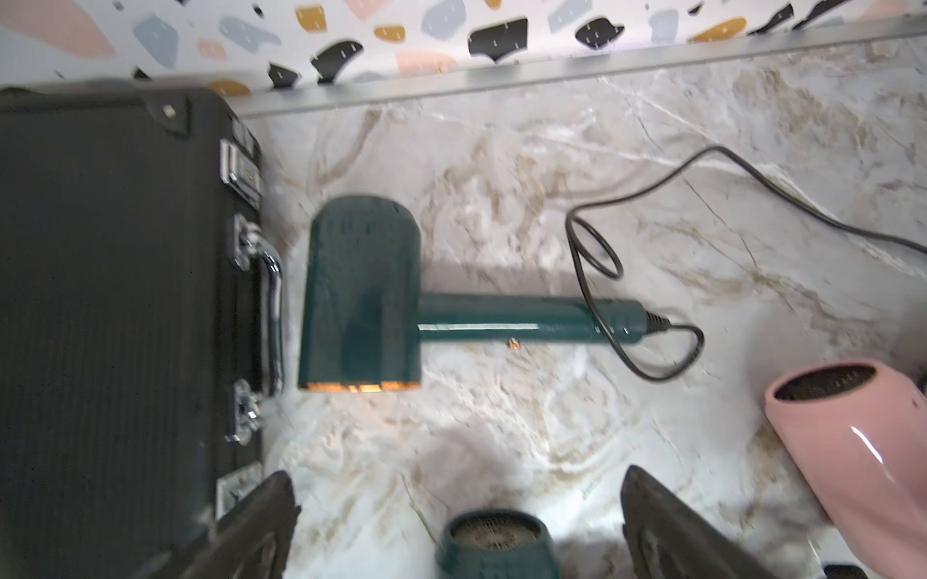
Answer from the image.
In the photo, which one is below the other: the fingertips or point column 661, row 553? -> Point column 661, row 553
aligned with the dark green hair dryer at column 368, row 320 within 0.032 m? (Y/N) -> N
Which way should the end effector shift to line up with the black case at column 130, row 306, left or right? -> Left
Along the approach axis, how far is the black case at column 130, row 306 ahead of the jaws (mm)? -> 101 mm
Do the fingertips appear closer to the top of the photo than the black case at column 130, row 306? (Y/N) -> N
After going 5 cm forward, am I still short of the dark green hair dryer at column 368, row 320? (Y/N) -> Y
